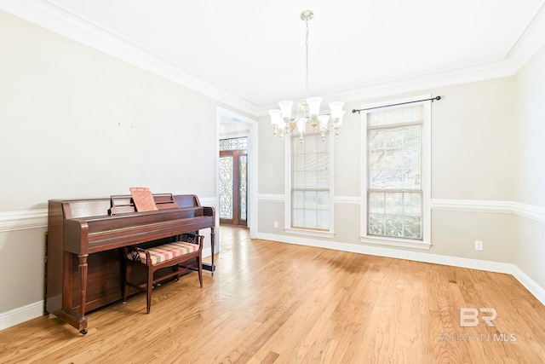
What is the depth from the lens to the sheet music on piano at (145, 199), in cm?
262.1
